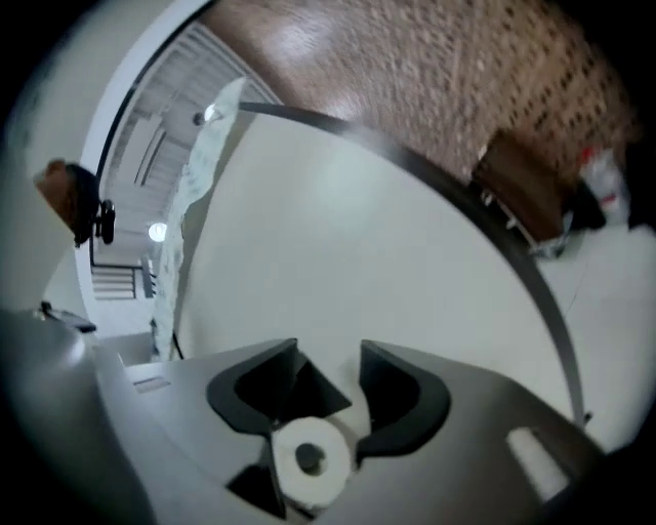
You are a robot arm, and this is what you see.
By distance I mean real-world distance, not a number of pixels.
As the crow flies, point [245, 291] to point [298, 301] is 9.3 cm.
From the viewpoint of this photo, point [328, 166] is 15.0 cm away.
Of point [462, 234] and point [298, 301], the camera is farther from point [298, 301].
